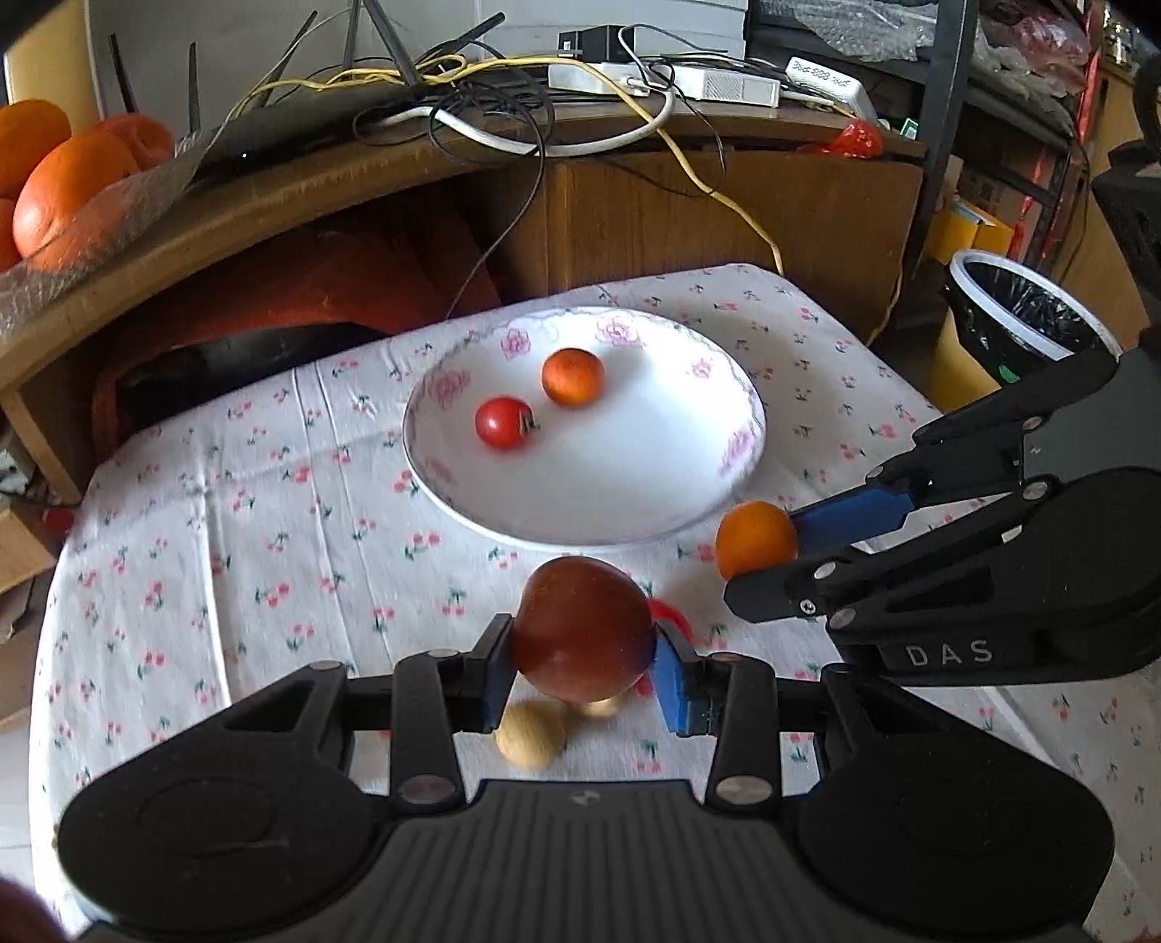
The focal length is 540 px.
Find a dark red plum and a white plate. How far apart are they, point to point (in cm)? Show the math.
Dark red plum: pixel (580, 627), depth ≈ 13.5 cm
White plate: pixel (653, 508), depth ≈ 25.7 cm
Offset in the image plane ≈ 4.5 cm
Depth offset = 25.7 − 13.5 = 12.2 cm
Distance = √(offset in the image plane² + depth offset²) = √(4.5² + 12.2²) = 13.0 cm
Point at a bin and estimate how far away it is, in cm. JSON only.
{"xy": [1016, 319], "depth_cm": 39.5}
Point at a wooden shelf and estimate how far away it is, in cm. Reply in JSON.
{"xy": [289, 195], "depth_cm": 22.7}
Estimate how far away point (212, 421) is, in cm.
29.9
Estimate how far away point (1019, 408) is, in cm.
12.8
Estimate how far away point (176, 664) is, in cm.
19.6
